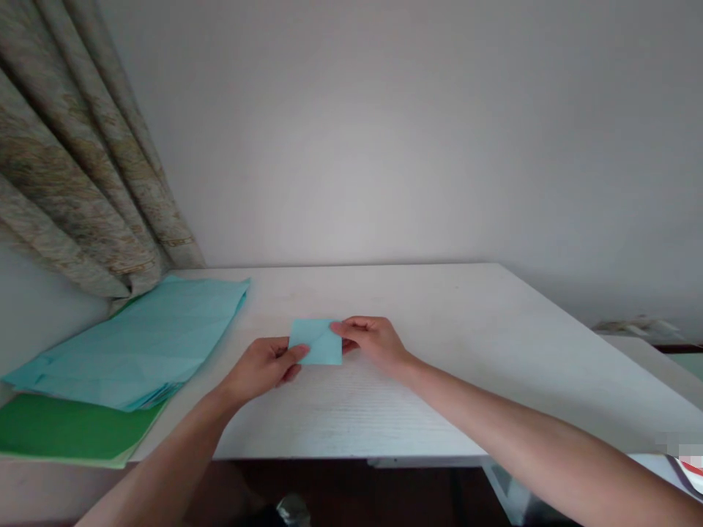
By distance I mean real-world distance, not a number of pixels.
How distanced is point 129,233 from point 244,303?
25.9 centimetres

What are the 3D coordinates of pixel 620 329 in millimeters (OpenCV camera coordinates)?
(1079, 350, 1058)

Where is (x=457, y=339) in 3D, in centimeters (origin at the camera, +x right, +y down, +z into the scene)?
(17.8, 17.1, 41.7)

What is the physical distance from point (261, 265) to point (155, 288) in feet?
0.88

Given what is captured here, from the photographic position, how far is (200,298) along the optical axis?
0.45 metres

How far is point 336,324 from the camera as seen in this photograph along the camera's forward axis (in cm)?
34.5

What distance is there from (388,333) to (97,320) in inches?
20.59

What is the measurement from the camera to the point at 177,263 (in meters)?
0.56

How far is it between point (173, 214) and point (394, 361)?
54.4 cm

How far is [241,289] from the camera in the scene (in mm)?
483

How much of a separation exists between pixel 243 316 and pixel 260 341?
0.15 metres

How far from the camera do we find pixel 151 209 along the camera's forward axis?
0.40 m

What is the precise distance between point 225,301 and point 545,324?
61.1 cm

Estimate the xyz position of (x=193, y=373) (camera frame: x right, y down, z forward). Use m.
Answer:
(-0.229, 0.210, 0.315)

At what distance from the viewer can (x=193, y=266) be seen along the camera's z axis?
22.64 inches

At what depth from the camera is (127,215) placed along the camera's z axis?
0.33 meters

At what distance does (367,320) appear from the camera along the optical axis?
0.35 m

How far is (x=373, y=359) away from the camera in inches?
12.32
